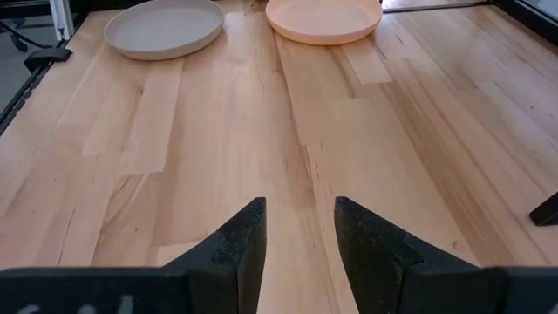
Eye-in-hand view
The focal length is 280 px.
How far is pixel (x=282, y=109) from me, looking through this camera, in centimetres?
About 32.3 centimetres.

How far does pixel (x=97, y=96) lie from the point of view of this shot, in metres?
The depth is 0.352 metres.

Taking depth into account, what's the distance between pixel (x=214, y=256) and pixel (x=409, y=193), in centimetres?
They're about 22.4 centimetres apart.

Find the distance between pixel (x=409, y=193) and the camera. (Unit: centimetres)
Maybe 24.5 centimetres.

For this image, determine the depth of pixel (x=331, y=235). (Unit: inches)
8.8 inches.

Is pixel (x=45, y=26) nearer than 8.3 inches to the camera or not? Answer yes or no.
no

